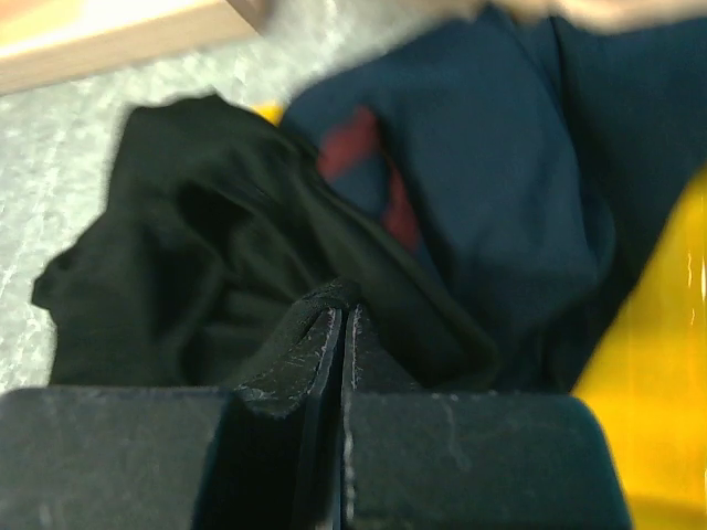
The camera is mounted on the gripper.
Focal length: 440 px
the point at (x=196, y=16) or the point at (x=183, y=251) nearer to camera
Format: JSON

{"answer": "point at (x=183, y=251)"}

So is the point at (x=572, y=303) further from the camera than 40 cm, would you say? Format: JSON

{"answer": false}

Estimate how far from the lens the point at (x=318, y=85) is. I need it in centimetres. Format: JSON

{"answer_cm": 25.6}

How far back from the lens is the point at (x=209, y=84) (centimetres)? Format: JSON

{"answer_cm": 41.7}

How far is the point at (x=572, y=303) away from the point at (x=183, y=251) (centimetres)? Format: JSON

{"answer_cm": 20.5}

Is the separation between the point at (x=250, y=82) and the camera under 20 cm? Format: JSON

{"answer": false}

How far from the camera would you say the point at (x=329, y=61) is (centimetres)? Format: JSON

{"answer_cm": 36.2}

